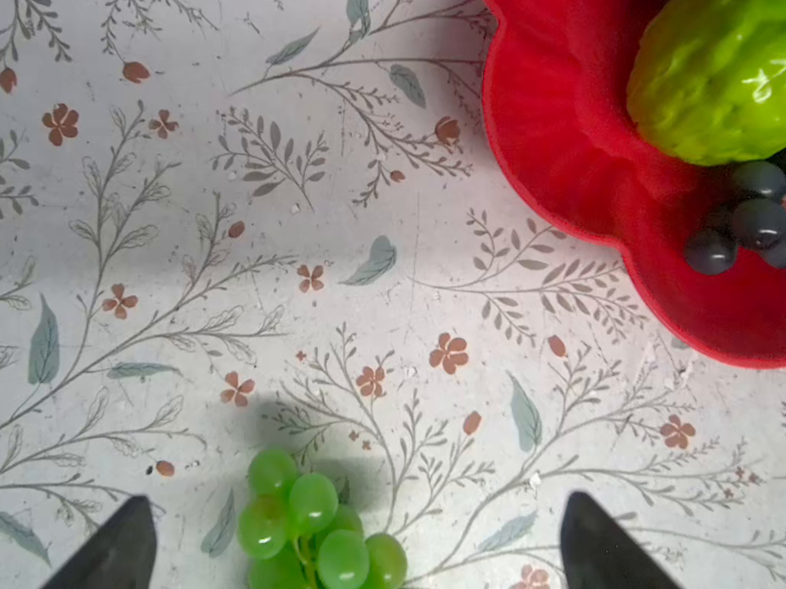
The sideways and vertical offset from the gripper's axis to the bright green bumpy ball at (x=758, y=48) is 14cm right and 6cm up.
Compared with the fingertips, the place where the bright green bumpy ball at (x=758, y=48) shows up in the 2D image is higher.
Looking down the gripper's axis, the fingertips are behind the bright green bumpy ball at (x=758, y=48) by 11cm.
